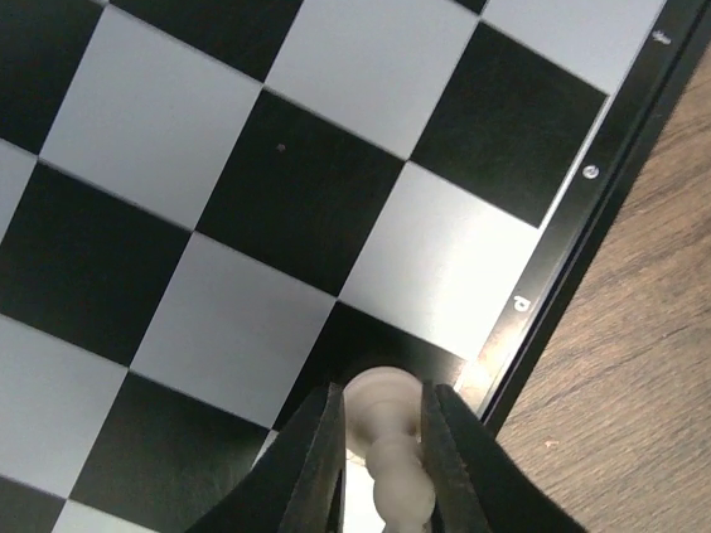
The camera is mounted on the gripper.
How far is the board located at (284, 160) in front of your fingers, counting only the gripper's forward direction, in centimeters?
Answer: 2.3 cm
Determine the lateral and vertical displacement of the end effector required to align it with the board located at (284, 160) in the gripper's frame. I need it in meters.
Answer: 0.020 m left, then 0.044 m up
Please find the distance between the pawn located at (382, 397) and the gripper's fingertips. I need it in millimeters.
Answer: 4 mm
